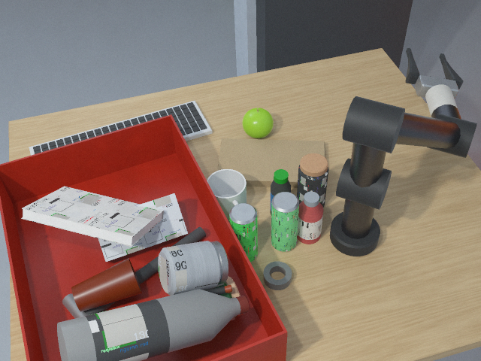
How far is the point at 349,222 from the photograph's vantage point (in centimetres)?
113.7

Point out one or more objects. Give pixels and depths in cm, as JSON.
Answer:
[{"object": "box", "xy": [265, 158], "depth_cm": 135.0}, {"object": "bottle", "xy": [148, 327], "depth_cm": 88.7}]

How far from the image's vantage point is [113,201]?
3.857ft

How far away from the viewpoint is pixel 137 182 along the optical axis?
1.334 meters

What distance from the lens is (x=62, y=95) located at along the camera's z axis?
3085mm

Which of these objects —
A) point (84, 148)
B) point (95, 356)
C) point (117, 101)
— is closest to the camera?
point (95, 356)

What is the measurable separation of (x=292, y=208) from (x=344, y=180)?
0.370 ft

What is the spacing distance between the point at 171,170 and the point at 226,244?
286mm

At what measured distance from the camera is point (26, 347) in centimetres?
92.9

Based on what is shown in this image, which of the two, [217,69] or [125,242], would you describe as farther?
[217,69]

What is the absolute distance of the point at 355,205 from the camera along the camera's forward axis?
1095mm

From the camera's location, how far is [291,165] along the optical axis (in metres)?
1.333

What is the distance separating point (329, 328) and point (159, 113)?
2.351ft

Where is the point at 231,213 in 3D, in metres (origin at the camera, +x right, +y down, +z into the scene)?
(-0.018, 0.062, 1.091)

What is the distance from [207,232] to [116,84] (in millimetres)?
2098

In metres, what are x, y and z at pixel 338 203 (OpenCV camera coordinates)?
(0.218, 0.051, 1.275)

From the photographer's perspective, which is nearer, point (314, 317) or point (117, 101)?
point (314, 317)

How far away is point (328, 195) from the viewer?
1293 millimetres
